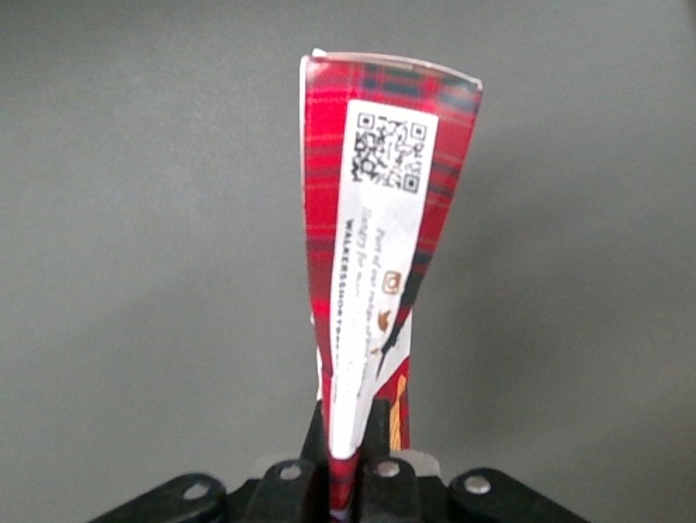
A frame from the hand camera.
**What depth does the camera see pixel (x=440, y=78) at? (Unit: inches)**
4.4in

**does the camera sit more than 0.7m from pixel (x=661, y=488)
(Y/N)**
N

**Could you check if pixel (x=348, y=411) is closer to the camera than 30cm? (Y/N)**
Y

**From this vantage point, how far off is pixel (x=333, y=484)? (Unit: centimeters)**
12.2cm

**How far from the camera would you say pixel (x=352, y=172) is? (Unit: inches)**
4.5in

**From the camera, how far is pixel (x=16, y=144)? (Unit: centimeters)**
38.8cm

